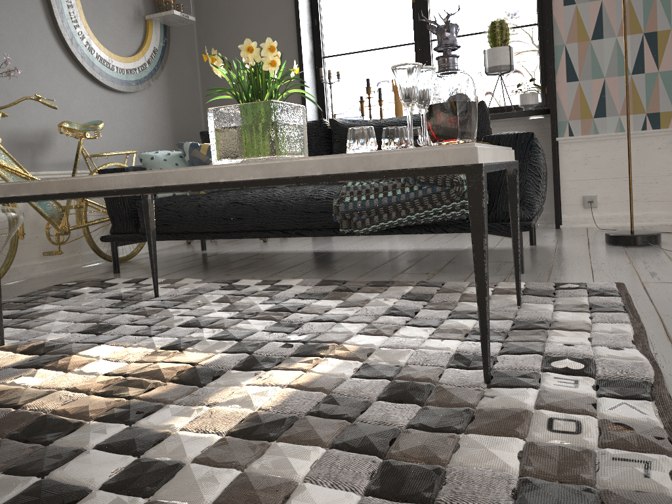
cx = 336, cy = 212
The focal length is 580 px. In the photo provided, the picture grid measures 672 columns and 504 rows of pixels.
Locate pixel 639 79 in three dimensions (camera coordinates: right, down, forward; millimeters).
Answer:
(1889, -829, 3613)

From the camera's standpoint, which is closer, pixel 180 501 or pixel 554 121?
pixel 180 501

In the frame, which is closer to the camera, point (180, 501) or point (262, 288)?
point (180, 501)

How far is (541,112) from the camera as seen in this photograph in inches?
151

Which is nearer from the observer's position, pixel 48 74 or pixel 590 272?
pixel 590 272

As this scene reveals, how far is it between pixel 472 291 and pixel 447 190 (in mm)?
502

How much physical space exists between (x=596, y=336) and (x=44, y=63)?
3.32 metres

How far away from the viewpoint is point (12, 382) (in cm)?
140

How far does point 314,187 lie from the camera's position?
114 inches

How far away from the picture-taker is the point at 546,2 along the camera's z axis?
374cm

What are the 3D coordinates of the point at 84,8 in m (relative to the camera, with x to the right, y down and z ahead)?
(-1.62, -1.31, 3.74)

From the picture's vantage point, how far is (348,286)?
2.27m

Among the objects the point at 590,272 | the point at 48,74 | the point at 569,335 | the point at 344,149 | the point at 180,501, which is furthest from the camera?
the point at 48,74

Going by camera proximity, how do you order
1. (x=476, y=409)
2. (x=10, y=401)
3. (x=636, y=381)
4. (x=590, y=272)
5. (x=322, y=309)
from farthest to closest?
(x=590, y=272)
(x=322, y=309)
(x=10, y=401)
(x=636, y=381)
(x=476, y=409)

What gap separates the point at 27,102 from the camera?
10.9 ft

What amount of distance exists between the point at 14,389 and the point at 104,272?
2051 millimetres

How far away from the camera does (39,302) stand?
2.40 meters

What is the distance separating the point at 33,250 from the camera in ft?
10.9

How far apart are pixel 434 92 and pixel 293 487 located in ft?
3.85

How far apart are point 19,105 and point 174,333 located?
221cm

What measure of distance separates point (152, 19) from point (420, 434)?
4.02m

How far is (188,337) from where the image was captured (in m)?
1.70

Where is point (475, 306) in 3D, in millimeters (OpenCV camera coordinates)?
(443, 298, 1843)
